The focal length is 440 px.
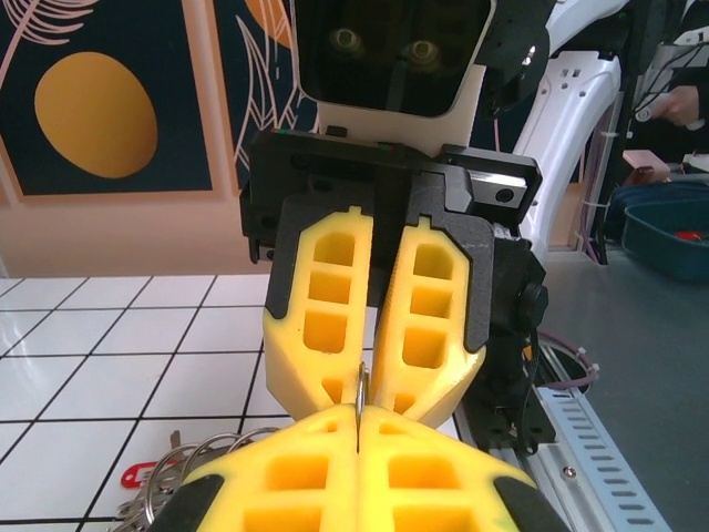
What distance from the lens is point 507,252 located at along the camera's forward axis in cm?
35.9

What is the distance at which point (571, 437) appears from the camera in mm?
386

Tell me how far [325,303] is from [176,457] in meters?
0.332

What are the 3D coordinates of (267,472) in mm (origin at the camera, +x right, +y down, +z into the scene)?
(-13, 32, 69)

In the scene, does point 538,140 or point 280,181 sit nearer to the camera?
point 280,181

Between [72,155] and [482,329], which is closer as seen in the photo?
[482,329]

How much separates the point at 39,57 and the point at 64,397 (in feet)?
1.595

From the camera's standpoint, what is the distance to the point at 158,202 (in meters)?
0.707

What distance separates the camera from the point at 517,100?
0.243 meters

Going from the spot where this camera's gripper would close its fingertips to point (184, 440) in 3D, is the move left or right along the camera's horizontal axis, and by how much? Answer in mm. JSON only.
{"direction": "left", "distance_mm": 152}

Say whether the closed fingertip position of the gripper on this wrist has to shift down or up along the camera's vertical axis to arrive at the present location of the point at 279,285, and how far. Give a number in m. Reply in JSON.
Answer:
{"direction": "up", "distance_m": 0.030}

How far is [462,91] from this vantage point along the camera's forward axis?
0.127 m

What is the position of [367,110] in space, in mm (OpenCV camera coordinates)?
(5, -51, 141)

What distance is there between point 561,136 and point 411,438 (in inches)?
15.09

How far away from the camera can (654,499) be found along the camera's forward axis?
1.092 feet

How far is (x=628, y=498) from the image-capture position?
1.096 feet

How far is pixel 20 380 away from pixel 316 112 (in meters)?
0.499

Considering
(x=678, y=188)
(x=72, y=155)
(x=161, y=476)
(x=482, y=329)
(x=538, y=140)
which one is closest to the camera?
(x=482, y=329)

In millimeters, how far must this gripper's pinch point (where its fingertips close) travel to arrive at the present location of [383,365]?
20

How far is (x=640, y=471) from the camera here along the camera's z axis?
0.355 metres

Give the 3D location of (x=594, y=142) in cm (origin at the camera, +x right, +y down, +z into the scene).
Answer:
(36.8, -19.1, 66.0)

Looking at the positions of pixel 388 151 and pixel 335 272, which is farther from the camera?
pixel 388 151

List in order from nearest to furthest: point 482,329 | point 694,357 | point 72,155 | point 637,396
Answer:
point 482,329
point 637,396
point 694,357
point 72,155

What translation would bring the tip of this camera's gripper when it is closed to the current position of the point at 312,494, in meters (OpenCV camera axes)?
(-0.007, -0.003, -0.034)

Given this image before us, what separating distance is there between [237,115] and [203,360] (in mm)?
368

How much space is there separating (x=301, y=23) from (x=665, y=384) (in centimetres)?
50.7

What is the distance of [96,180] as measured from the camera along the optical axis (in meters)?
0.691
